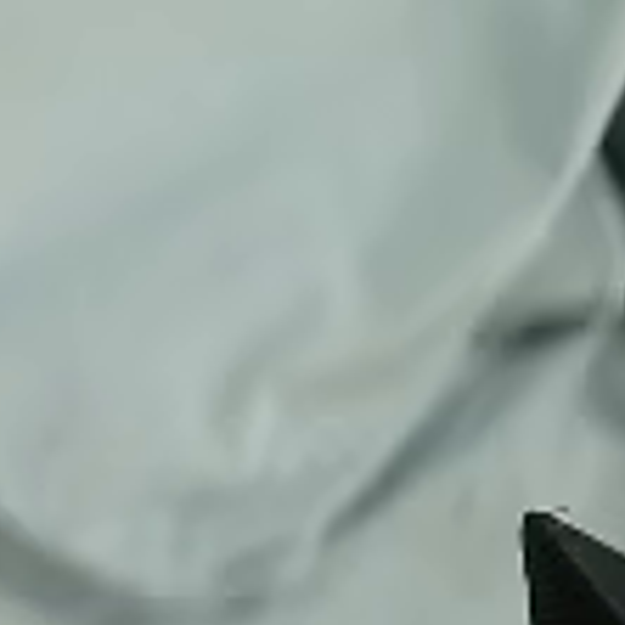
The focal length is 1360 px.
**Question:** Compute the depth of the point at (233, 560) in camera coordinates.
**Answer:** Approximately 0.326 metres.

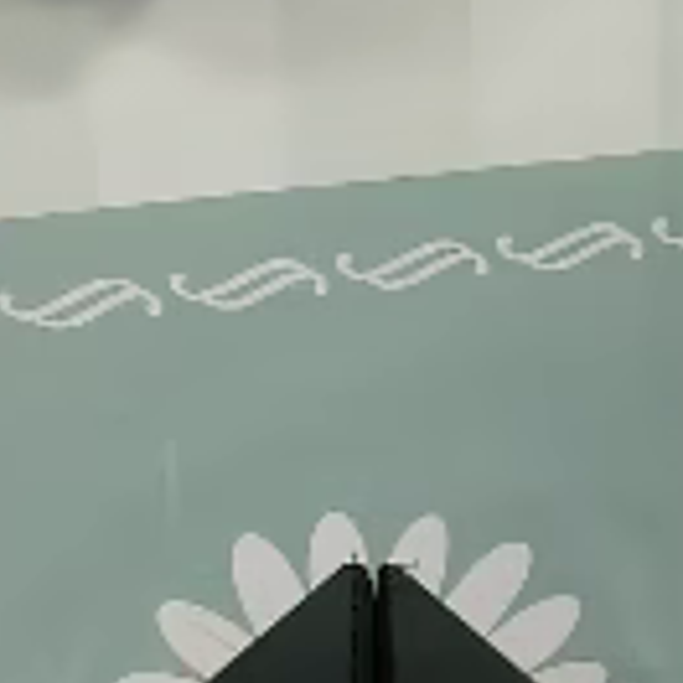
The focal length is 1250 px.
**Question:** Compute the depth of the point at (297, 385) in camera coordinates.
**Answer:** Approximately 0.268 metres.

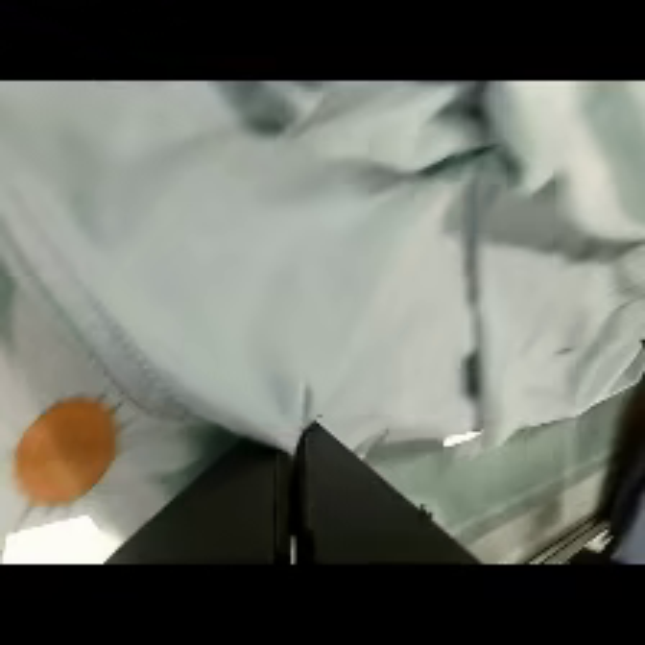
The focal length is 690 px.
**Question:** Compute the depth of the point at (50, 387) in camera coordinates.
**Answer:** Approximately 0.225 metres.

